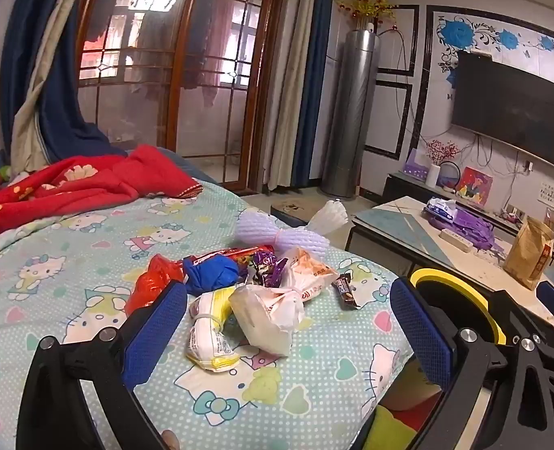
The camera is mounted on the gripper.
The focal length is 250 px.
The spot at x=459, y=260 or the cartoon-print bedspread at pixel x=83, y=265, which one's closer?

cartoon-print bedspread at pixel x=83, y=265

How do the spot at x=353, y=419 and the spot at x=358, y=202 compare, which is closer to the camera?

spot at x=353, y=419

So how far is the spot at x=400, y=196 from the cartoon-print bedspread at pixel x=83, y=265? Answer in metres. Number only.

2.10

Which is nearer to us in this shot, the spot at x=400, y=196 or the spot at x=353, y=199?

spot at x=400, y=196

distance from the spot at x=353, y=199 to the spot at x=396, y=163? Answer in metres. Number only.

0.60

